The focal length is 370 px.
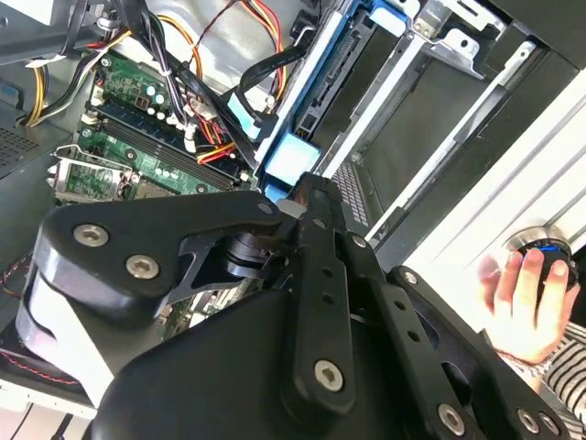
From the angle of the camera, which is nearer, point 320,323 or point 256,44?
point 320,323

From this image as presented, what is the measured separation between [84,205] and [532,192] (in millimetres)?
430

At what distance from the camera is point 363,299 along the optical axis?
0.101 meters

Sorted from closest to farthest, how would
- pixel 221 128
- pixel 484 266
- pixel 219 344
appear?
pixel 219 344 → pixel 221 128 → pixel 484 266

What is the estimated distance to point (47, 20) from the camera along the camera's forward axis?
16.4 cm

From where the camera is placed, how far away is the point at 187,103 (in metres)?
0.281

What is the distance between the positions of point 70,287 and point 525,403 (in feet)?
0.329

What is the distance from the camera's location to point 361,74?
0.182 meters

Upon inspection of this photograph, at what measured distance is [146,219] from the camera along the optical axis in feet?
0.272

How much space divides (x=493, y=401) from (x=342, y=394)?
4.6 centimetres

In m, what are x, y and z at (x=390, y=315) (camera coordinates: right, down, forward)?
(0.024, 0.023, 0.087)

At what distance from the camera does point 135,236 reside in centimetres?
7.7

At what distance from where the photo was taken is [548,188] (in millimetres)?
380

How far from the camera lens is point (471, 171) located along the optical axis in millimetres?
184

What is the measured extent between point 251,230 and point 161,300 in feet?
0.131

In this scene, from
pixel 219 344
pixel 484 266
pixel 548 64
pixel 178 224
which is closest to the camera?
pixel 219 344

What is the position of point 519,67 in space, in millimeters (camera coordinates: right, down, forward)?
(104, -69, 163)

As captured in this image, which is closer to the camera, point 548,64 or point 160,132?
point 548,64

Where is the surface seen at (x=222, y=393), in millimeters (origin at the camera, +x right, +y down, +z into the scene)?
(-11, 28, 59)

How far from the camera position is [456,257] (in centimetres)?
42.9

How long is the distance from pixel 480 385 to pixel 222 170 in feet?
0.921

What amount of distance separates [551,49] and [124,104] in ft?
1.022
